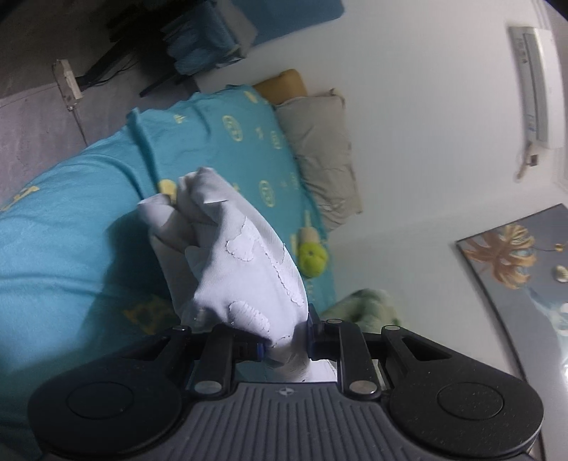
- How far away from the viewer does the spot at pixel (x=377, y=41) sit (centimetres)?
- 99.2 cm
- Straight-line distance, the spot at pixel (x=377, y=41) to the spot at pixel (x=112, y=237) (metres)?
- 1.447 m
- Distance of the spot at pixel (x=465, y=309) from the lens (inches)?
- 41.0 in
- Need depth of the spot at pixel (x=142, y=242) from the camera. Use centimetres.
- 25.2 cm
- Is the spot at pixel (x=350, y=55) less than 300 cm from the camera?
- yes
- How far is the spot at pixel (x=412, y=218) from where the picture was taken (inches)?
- 64.0 in
